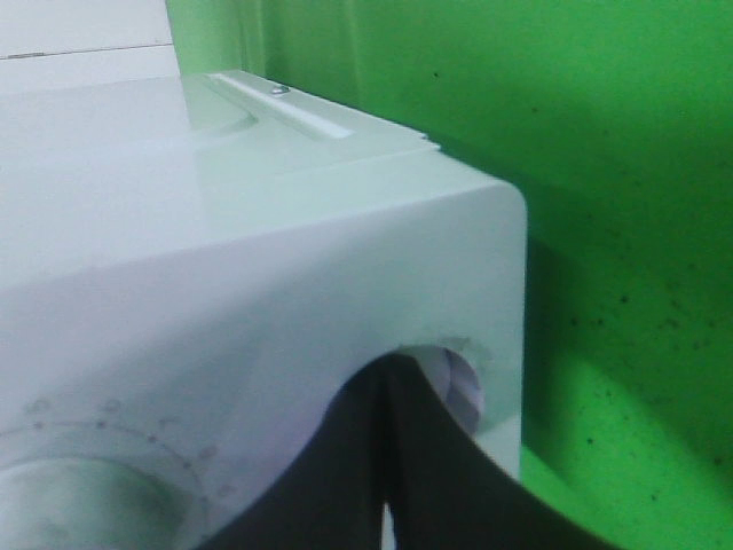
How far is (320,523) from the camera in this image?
6.3cm

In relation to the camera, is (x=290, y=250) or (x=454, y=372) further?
(x=454, y=372)

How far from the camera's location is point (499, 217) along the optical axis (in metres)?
0.107

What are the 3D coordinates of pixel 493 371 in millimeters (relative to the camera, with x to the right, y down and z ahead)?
(26, 24, 118)

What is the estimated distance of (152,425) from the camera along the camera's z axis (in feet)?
0.301

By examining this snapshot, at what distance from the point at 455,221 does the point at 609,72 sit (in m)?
0.038

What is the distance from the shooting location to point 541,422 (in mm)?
146

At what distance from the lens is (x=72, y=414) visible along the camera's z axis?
3.40 inches

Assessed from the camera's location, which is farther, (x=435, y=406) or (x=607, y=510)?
(x=607, y=510)

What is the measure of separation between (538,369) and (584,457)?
2.2cm

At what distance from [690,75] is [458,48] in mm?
65

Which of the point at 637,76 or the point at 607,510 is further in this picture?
the point at 607,510

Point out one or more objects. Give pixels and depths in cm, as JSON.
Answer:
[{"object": "round button", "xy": [464, 384], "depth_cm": 11.9}]

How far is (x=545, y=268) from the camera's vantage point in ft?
0.431

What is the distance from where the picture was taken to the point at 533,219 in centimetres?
13.0

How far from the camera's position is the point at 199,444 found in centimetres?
9.6

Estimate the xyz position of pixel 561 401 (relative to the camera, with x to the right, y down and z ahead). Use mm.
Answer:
(46, 35, 137)
